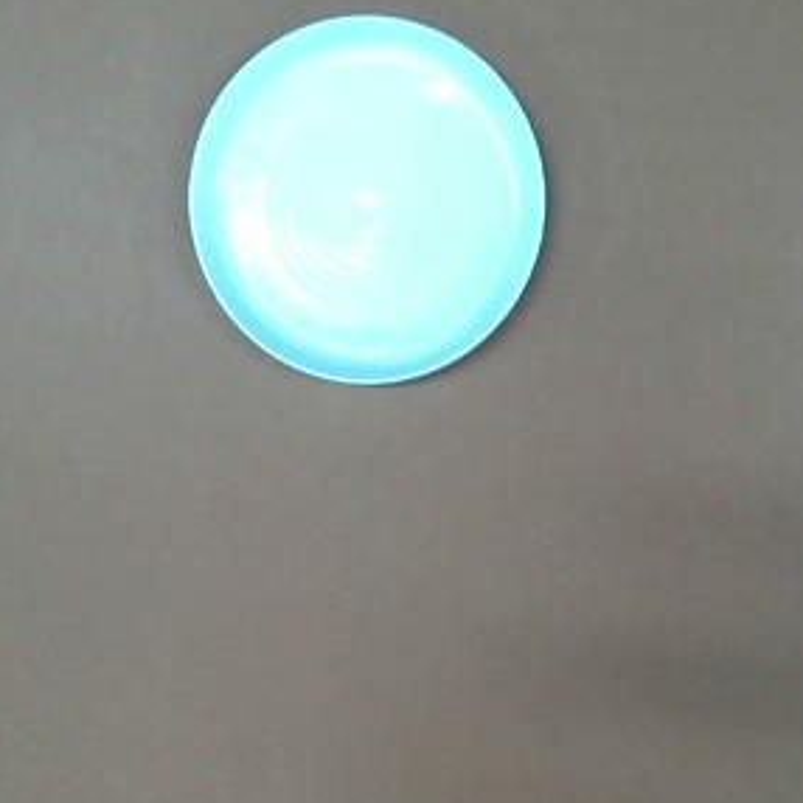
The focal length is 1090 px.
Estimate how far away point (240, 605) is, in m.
0.622
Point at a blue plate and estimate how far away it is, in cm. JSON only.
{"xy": [369, 186], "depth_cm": 57.3}
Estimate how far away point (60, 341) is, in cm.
59.9
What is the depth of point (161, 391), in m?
0.602
